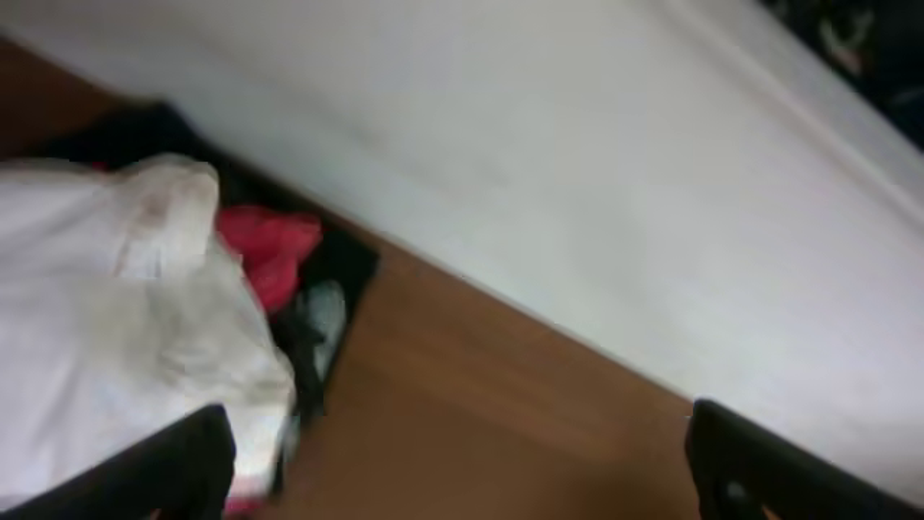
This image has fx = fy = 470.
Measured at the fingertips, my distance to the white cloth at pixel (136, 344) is 26.5 centimetres.
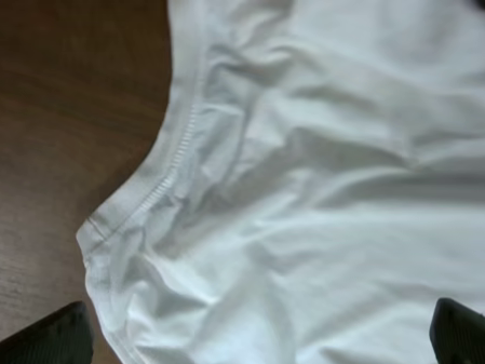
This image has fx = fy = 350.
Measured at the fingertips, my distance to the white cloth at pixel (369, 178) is 16.6 centimetres.
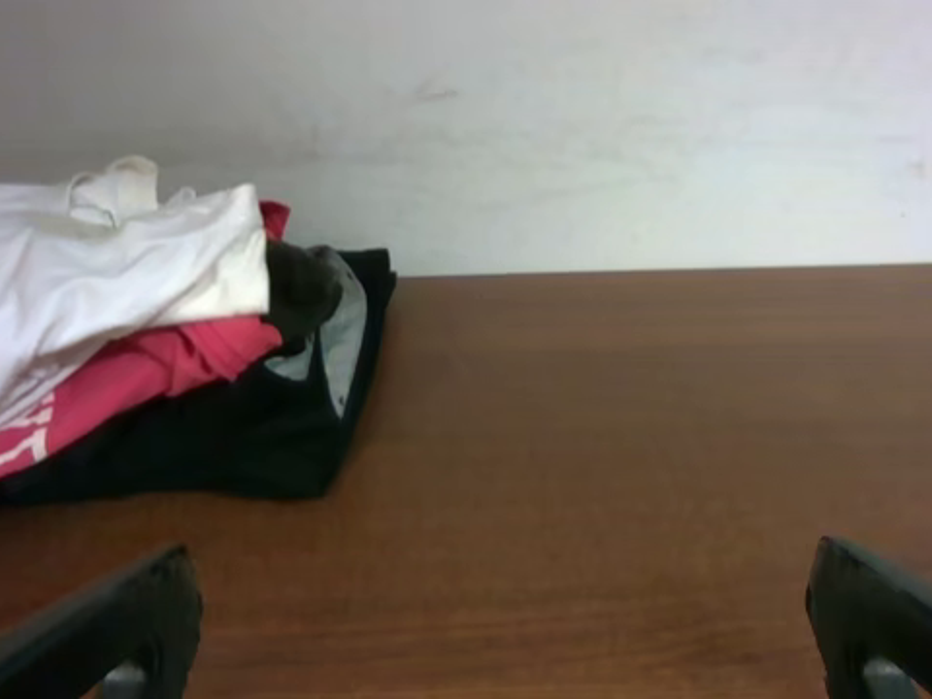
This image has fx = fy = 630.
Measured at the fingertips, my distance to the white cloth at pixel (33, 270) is 31.5 centimetres.
